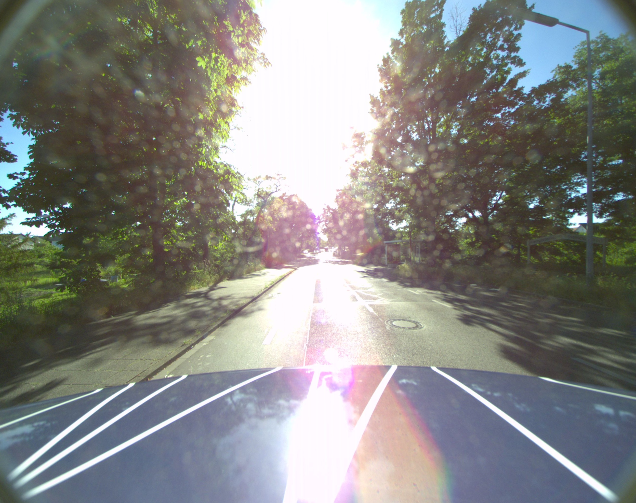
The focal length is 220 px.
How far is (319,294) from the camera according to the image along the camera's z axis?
8.87 m

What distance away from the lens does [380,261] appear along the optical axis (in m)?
24.7

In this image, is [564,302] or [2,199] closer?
[2,199]

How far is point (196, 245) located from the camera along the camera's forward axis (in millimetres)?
11331

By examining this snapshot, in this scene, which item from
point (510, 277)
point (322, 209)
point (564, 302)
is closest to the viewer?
point (564, 302)

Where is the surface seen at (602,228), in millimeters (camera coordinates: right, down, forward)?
(19199, -1729, 15148)

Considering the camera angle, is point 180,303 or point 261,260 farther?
point 261,260

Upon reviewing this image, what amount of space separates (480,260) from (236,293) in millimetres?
22500

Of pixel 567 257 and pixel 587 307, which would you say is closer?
pixel 587 307

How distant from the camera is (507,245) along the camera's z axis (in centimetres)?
2034

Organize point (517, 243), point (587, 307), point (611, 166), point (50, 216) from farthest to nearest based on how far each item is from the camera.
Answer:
point (517, 243) → point (611, 166) → point (50, 216) → point (587, 307)

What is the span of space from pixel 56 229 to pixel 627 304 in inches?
593

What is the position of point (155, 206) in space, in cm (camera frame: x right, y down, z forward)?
(-659, -191, 897)

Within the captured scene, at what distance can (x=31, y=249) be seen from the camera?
9.43m

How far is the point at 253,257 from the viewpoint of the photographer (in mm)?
23201

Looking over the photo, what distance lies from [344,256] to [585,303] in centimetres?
4252

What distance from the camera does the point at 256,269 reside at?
17857 mm

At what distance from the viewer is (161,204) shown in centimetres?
903

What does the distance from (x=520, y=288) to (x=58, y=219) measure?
15613 millimetres

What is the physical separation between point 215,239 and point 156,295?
5213mm

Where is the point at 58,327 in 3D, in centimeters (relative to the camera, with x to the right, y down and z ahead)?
(-537, 149, 459)

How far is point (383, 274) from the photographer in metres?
16.7

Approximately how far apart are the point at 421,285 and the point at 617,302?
589 cm
